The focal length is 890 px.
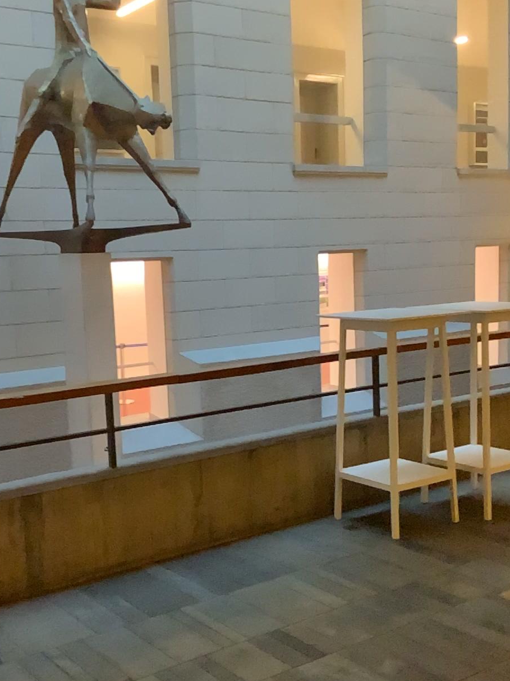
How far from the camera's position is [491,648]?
3379 mm

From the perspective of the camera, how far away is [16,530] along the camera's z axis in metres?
4.08

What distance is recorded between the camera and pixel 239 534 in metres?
4.86

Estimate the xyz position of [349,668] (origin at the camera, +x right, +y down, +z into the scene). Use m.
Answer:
(0.34, 1.21, 3.25)

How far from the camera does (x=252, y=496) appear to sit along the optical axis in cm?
490

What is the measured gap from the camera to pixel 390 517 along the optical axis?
4679 millimetres

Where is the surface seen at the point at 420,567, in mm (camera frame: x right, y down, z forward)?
(791, 1092, 4258)

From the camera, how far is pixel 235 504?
4836mm

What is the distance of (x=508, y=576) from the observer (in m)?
4.08

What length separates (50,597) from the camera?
4.11 m

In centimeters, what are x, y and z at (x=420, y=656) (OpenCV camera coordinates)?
(62, 119, 333)

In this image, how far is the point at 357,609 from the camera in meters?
3.79
